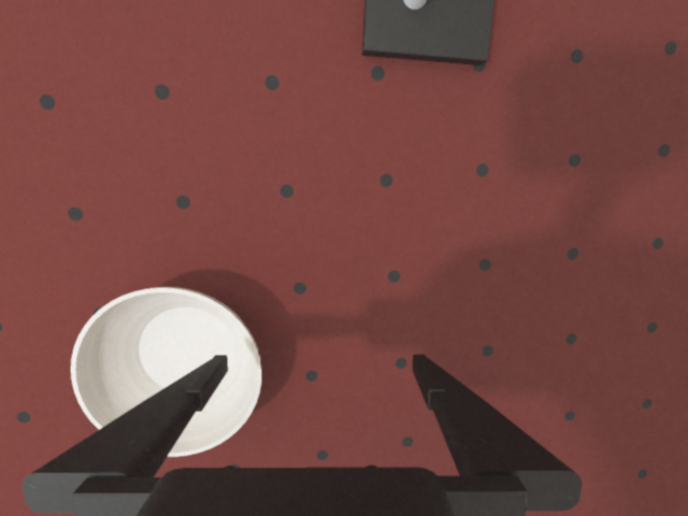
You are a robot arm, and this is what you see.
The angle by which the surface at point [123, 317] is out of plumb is 34°.
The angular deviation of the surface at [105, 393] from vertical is 28°.
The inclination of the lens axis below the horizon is 78°.
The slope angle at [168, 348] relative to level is 0°.
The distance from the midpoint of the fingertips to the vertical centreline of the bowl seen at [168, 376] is 2.9 in.
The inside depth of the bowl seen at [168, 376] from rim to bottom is 1.1 in.
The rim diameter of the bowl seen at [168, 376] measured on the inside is 3.3 in.
